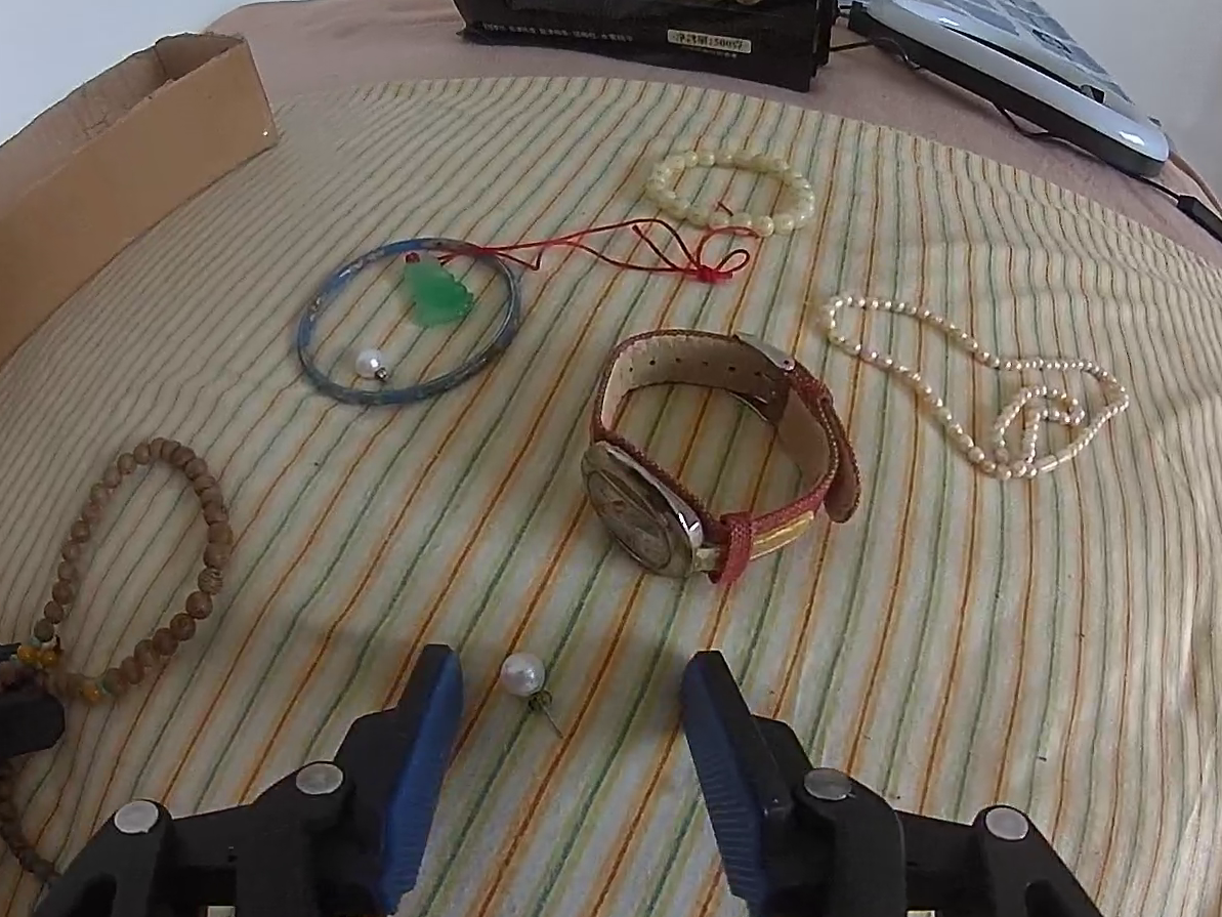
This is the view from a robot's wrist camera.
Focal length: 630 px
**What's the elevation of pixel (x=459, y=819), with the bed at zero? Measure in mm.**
0 millimetres.

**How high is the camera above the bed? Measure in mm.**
124 millimetres.

